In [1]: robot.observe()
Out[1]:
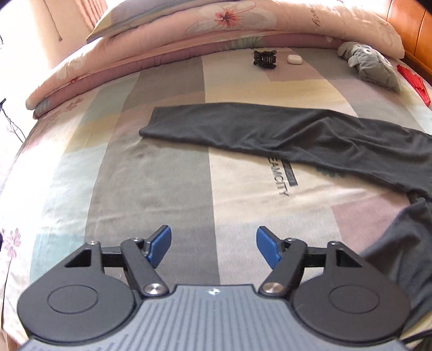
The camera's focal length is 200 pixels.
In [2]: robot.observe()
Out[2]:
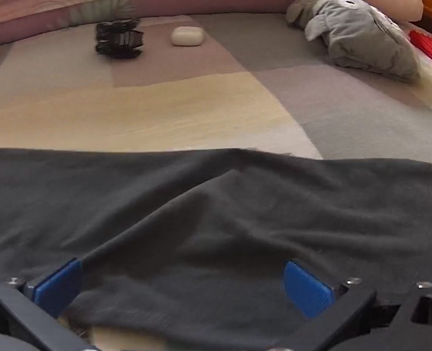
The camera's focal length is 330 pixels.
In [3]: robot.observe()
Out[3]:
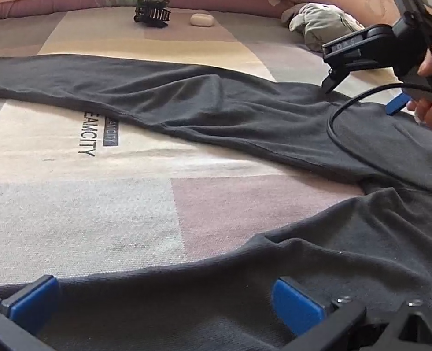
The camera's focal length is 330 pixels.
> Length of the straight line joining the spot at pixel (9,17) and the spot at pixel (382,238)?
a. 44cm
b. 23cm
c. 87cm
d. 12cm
c
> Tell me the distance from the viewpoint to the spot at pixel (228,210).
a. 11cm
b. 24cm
b
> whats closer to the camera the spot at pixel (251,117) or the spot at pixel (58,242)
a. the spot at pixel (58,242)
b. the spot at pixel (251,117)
a
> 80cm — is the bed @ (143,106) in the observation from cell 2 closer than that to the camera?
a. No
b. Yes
b
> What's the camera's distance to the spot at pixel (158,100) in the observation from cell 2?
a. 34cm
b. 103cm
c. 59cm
a
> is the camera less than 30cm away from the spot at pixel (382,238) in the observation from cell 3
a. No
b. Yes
b
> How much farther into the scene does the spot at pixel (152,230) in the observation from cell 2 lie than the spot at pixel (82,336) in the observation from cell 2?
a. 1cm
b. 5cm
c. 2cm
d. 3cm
b
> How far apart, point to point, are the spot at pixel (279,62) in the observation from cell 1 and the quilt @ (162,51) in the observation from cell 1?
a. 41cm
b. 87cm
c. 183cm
a
